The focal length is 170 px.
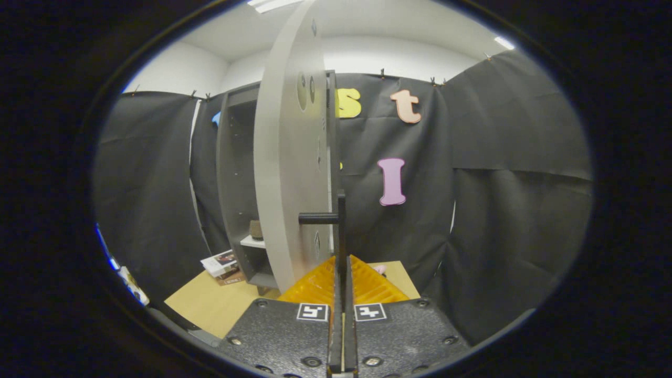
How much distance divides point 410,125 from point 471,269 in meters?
1.002

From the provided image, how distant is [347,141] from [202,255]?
4.457 ft

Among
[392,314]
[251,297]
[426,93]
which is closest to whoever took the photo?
[392,314]

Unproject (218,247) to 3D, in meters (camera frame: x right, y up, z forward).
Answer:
(-0.902, -0.435, 0.974)

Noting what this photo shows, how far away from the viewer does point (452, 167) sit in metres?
0.846

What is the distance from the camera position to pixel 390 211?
926 mm

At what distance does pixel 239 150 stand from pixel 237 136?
66 mm

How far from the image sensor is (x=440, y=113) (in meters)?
0.789

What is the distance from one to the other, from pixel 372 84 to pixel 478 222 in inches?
41.94

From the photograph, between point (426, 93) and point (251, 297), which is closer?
point (251, 297)

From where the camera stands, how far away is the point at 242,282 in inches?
26.10

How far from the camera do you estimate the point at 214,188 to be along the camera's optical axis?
90.6cm

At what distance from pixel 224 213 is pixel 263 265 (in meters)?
0.347

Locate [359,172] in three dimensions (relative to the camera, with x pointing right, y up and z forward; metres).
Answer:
(0.094, 0.142, 0.897)

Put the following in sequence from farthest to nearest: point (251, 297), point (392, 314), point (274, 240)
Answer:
point (251, 297)
point (274, 240)
point (392, 314)

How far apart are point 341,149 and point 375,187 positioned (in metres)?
0.289

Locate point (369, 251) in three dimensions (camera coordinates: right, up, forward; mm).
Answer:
(168, -386, 978)

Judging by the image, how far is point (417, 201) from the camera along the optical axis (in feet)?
2.983

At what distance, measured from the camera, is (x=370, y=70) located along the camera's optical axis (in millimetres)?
775

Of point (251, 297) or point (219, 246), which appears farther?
point (219, 246)

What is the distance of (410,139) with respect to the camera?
2.751 ft

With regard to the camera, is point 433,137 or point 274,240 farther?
point 433,137

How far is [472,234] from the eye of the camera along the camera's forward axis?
28.31 inches
